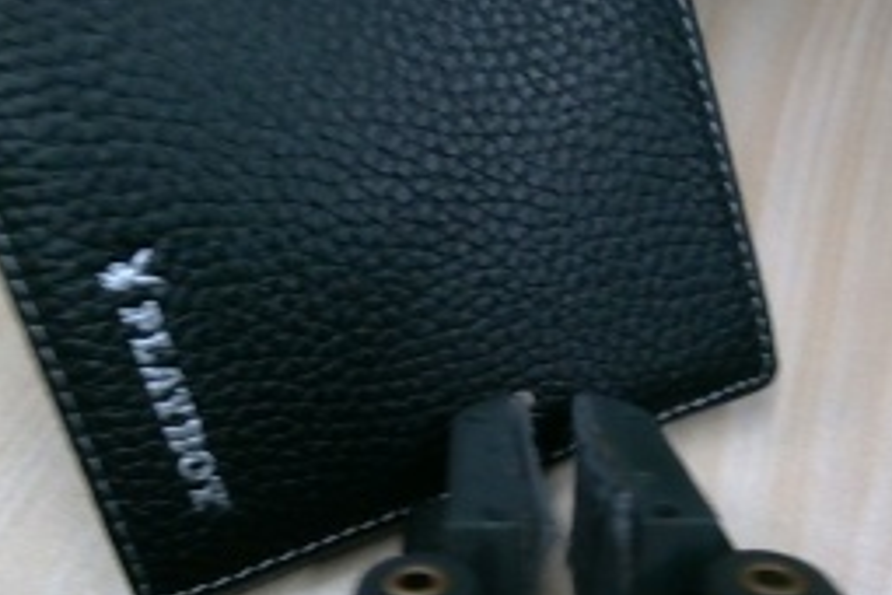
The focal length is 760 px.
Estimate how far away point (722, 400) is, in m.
0.12
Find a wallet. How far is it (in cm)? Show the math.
Location: (341, 250)
Opposite edges: (14, 304), (700, 43)
Size in the image = √((700 − 14)² + (304 − 43)²) = 734 px
Actual size ≈ 10.5 cm
Distance = focal length × actual size / size in the image = 760 × 10.5 / 734 = 10.9 cm
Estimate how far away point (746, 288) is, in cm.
11.9
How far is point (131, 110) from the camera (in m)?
0.10
